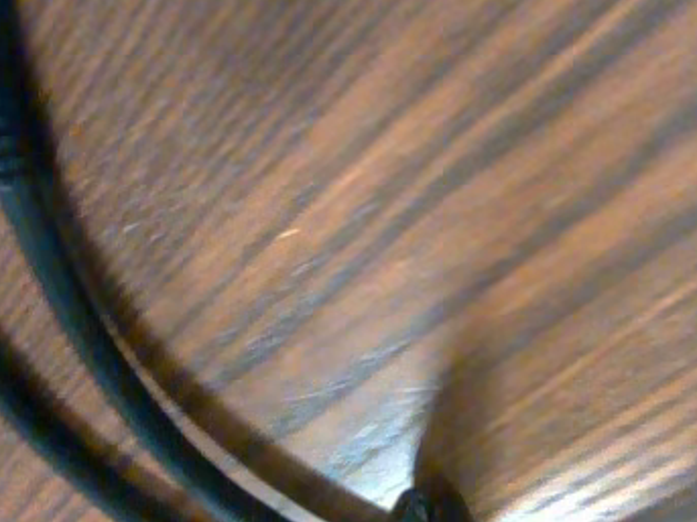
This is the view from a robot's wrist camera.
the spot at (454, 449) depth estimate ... 9.0 centimetres.
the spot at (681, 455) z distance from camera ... 7.6 centimetres.
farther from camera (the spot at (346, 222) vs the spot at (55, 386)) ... The spot at (55, 386).
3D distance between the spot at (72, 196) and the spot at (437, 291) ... 5.5 centimetres.
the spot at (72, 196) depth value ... 10.1 centimetres.
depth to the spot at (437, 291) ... 8.2 centimetres.
